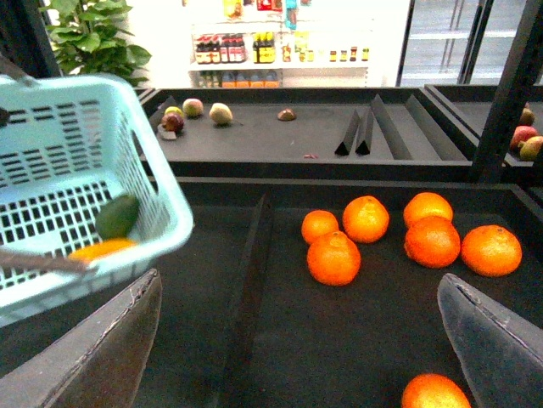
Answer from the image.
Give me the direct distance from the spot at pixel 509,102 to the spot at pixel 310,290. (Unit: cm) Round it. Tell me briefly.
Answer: 55 centimeters or so.
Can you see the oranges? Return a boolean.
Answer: True
